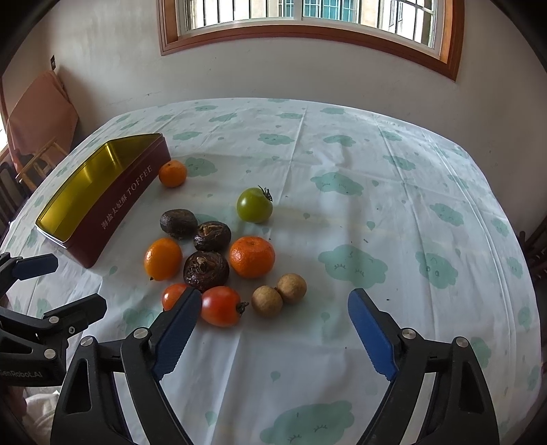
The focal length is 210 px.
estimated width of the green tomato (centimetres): 3.7
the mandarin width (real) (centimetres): 3.9
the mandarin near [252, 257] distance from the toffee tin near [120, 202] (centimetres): 20.5
